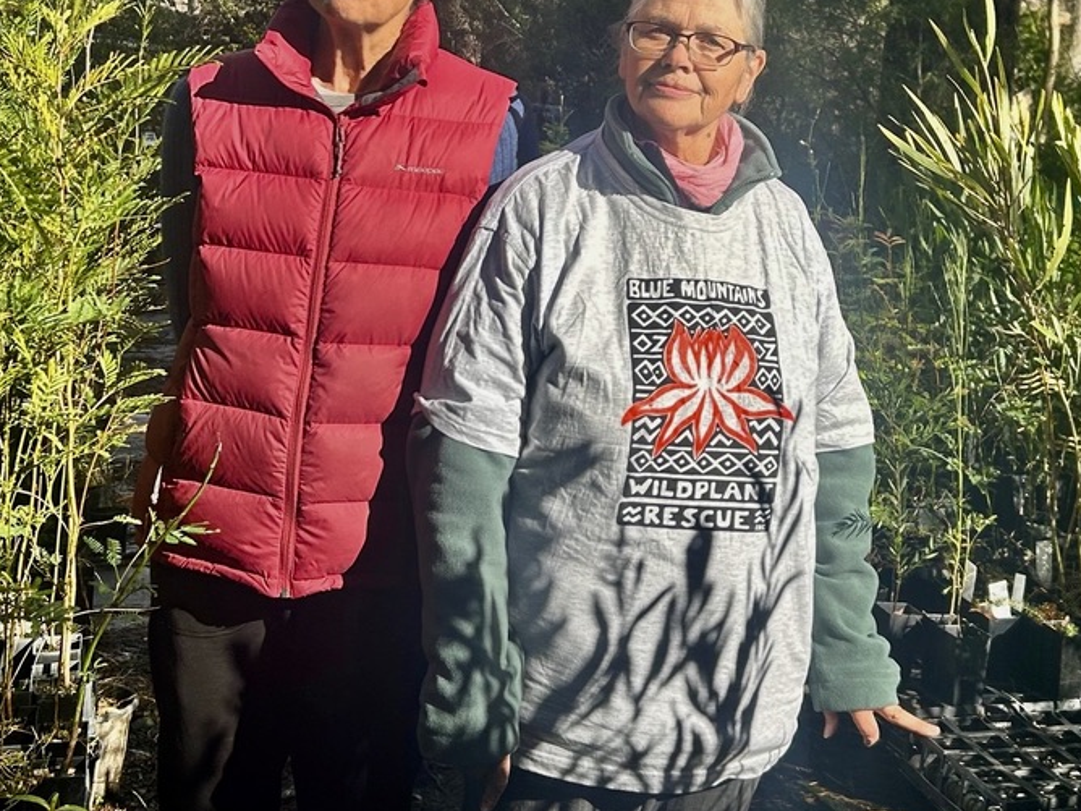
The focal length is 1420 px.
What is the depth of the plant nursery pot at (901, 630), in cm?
318.9
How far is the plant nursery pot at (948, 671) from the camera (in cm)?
304.3
